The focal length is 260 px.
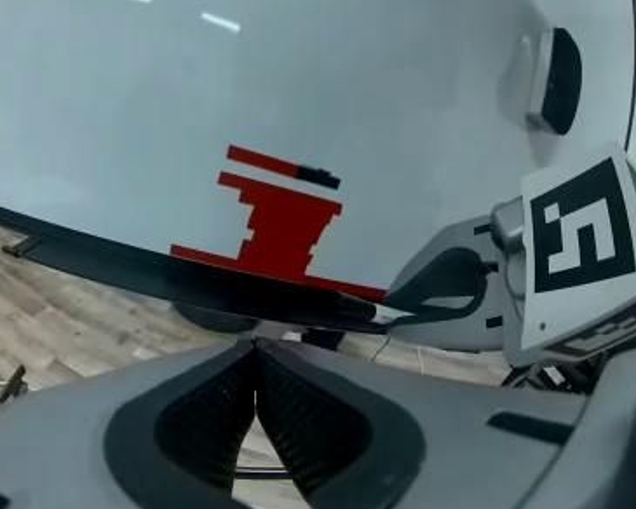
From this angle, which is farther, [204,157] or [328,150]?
[328,150]

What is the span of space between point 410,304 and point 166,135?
244 mm

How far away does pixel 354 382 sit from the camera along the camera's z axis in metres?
0.08

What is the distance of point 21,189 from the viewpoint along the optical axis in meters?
0.13

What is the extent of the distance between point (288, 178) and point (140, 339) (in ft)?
3.60

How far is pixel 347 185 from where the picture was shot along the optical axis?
21.9cm

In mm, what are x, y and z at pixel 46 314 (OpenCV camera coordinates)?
(-1140, 329, 767)

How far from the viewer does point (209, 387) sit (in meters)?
0.07

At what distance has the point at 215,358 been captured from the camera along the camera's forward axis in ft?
0.30

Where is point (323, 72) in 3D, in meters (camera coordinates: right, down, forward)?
(0.010, -0.134, 0.171)

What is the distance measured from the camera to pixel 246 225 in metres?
0.21

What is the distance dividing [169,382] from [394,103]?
0.23 m

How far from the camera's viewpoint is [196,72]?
0.14 metres

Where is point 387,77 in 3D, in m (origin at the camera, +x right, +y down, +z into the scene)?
(0.063, -0.138, 0.188)

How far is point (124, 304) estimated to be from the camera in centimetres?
97.6

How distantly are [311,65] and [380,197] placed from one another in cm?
12.5

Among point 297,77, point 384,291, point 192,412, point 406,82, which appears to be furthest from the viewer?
point 384,291

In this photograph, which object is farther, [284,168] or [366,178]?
[366,178]

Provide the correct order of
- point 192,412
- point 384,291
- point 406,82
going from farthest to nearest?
point 384,291
point 406,82
point 192,412

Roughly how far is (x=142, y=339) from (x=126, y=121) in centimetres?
108.8

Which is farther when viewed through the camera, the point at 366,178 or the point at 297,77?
the point at 366,178

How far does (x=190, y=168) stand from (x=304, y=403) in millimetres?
170

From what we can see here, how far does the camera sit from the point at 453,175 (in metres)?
0.25
